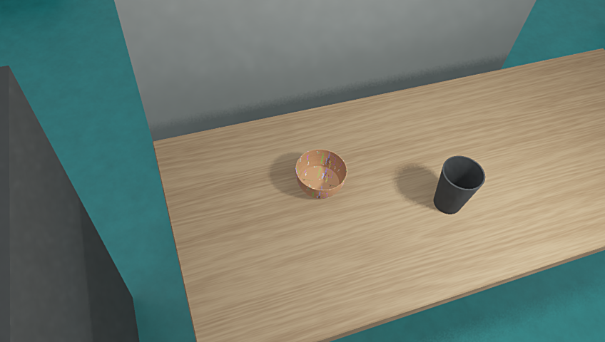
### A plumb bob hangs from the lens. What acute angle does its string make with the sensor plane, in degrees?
53 degrees

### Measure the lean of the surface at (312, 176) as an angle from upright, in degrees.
90 degrees

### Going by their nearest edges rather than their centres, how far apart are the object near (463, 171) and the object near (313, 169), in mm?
184mm

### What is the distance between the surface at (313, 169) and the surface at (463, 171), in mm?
309mm

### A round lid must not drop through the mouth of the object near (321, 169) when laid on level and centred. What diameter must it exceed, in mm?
103mm

